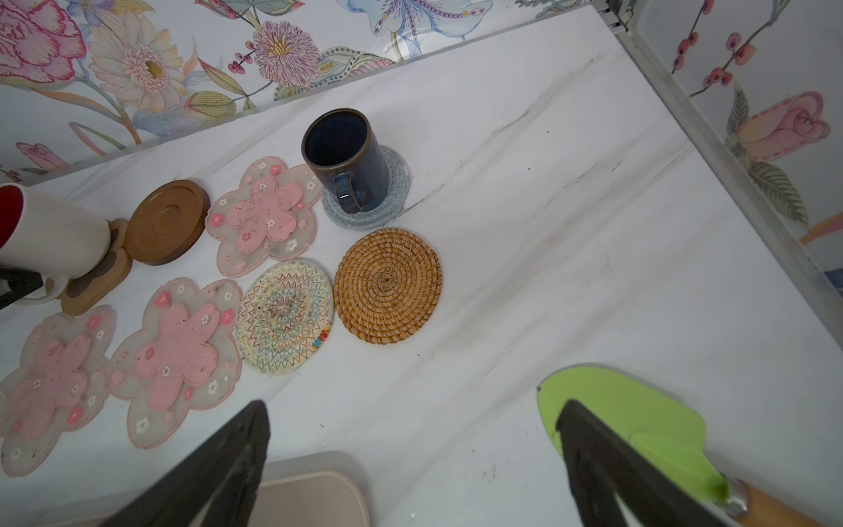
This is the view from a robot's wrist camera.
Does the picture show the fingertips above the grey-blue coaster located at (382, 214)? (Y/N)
N
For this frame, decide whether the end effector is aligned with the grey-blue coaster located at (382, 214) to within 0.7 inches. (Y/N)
N
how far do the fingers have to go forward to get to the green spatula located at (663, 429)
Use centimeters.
approximately 6.1 centimeters
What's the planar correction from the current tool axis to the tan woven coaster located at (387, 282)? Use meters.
left: 0.019 meters / down: 0.068 meters
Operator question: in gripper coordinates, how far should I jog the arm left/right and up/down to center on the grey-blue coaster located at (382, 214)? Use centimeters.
left: 2.6 centimeters / down: 2.3 centimeters
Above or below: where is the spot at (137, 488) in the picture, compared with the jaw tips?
below
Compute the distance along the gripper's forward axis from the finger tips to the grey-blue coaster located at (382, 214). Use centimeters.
approximately 23.2 centimeters
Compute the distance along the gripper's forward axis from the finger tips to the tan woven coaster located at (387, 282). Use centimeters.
approximately 18.0 centimeters
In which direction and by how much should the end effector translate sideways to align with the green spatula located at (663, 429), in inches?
right: 6.7 inches
